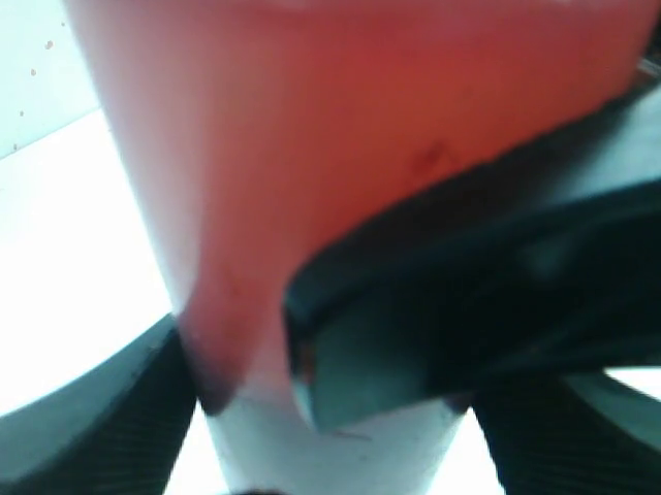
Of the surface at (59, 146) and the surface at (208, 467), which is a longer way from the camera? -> surface at (59, 146)
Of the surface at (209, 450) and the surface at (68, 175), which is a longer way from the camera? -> surface at (68, 175)
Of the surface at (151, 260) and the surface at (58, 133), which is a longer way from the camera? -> surface at (58, 133)
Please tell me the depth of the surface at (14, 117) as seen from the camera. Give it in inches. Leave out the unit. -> 16.4
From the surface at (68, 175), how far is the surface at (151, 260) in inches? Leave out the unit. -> 5.1
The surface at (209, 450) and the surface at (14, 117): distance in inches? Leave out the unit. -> 12.4
